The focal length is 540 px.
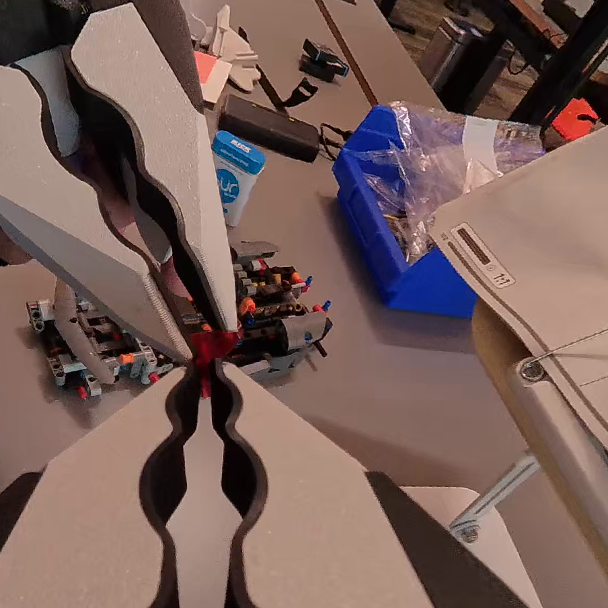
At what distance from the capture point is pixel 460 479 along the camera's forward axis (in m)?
0.465

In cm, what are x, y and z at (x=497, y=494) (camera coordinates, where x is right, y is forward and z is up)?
(12.0, 35.4, -12.4)

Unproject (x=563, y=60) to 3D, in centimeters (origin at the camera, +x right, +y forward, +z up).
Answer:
(39.3, 106.2, 36.3)

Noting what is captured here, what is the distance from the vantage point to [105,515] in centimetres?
7.5

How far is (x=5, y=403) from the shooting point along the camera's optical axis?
0.328 meters

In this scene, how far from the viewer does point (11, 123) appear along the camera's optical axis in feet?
0.474

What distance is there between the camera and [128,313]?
0.453 feet

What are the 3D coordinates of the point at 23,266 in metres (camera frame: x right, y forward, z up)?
(-0.227, 0.420, 0.029)

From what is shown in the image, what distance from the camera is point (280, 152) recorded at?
73.6cm

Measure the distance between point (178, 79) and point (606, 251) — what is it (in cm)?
24.3

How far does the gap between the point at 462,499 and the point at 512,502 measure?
5.6 centimetres

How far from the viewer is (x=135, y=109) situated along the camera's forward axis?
0.156 meters

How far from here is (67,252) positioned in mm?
137

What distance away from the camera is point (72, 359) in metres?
0.359
